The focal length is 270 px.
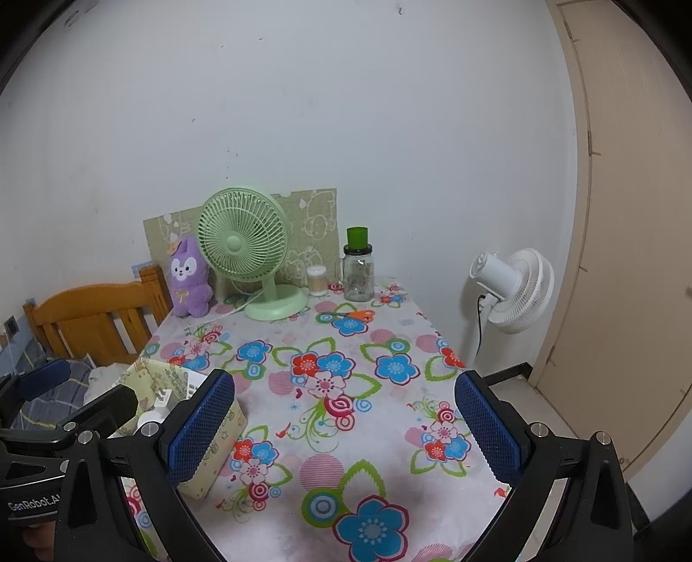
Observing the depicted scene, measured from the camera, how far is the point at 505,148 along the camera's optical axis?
2.236 feet

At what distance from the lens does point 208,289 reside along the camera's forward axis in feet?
2.166

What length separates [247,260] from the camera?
523mm

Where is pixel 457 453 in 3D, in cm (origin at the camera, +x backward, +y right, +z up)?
(-28.8, 15.2, -21.2)

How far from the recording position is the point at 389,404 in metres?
0.384

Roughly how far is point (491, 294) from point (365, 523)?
733 millimetres

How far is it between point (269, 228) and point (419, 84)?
0.607 m

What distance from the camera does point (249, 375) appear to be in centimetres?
45.6

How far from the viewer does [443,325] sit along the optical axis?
3.147 ft

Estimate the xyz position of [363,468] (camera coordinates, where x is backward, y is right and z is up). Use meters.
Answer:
(-0.288, 0.025, -0.220)

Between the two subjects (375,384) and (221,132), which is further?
(221,132)

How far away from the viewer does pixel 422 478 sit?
264 mm

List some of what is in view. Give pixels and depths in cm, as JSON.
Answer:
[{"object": "box", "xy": [216, 450], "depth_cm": 27.2}]

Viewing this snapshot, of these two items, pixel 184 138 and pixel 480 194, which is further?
pixel 480 194

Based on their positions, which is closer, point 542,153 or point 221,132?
point 221,132

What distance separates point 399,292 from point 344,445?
1.574 ft

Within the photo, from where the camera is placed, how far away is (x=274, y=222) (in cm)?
50.1

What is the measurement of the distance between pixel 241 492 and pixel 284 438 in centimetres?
10.6
